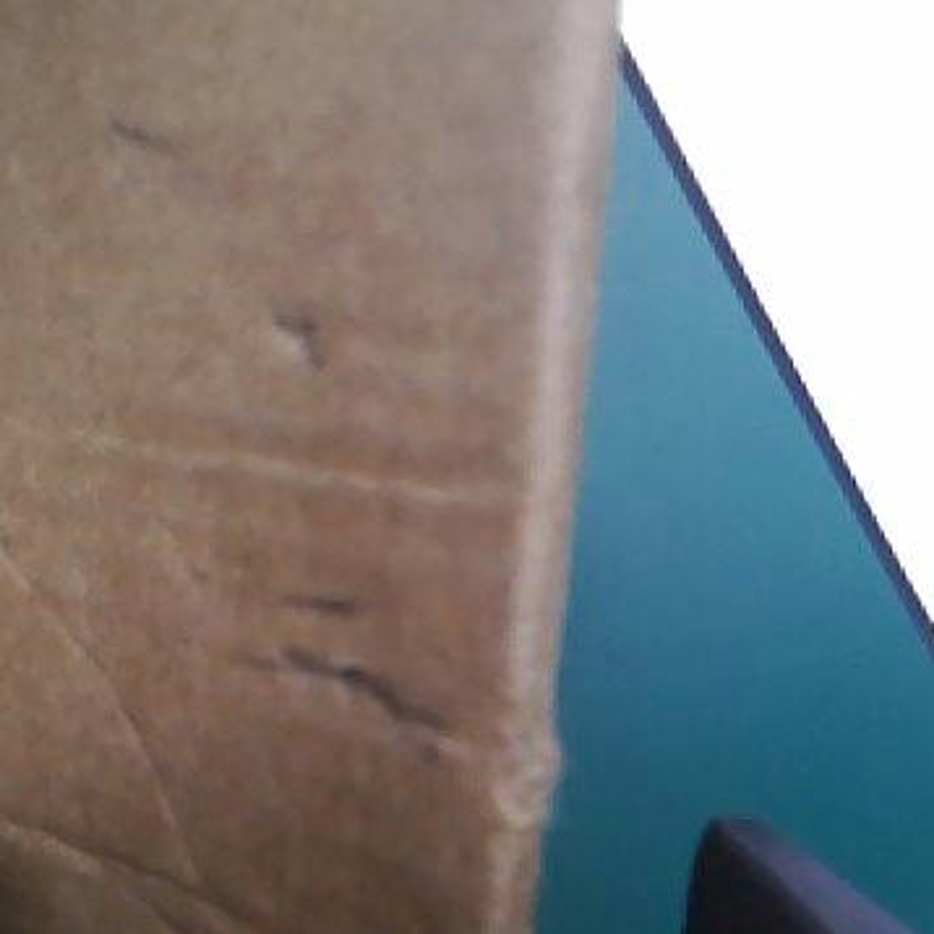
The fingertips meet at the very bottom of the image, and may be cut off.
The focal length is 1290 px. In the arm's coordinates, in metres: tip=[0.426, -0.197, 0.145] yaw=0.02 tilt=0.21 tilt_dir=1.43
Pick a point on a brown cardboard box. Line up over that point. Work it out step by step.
Brown cardboard box: pixel (160, 523)
Going straight down, the gripper lands at: (324, 904)
Gap right in the picture ≈ -0.015 m
Gap up in the picture ≈ 0.037 m
Picture right, in the arm's axes = (cos(yaw), sin(yaw)) = (cos(0.02), sin(0.02)) = (1.000, 0.020)
Picture up, in the arm's axes = (-sin(yaw), cos(yaw)) = (-0.020, 1.000)
Move = gap right × picture right + gap up × picture up = -0.015 × (1.000, 0.020) + 0.037 × (-0.020, 1.000) = (-0.016, 0.037) m
New position = tip + move = (0.426, -0.197) + (-0.016, 0.037) = (0.410, -0.160) m
Distance to move = √((-0.016)² + 0.037²) = 0.040 m
Lined up before the move (within 0.02 m)? 0.040 ≥ 0.02, so no
